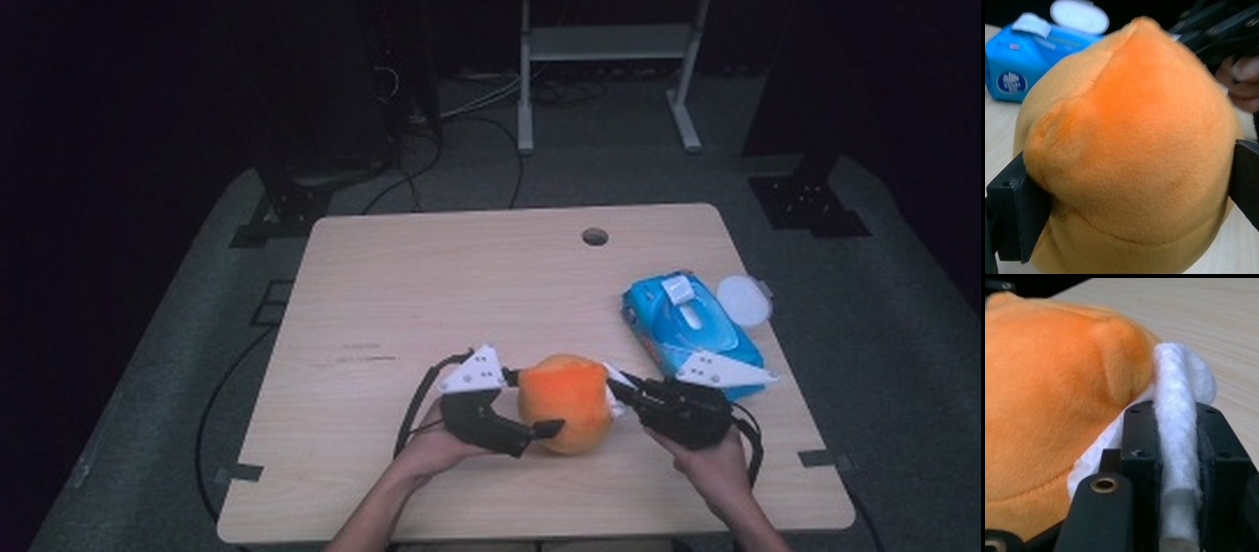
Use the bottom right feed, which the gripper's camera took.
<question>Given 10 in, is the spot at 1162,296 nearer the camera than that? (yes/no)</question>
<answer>No</answer>
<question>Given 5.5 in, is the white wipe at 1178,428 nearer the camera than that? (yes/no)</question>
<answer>Yes</answer>
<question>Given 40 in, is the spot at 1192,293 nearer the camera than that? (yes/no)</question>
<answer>Yes</answer>
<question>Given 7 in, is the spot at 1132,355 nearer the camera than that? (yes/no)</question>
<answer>Yes</answer>
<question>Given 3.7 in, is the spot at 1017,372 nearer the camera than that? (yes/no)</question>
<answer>No</answer>
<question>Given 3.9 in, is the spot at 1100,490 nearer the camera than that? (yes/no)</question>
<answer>Yes</answer>
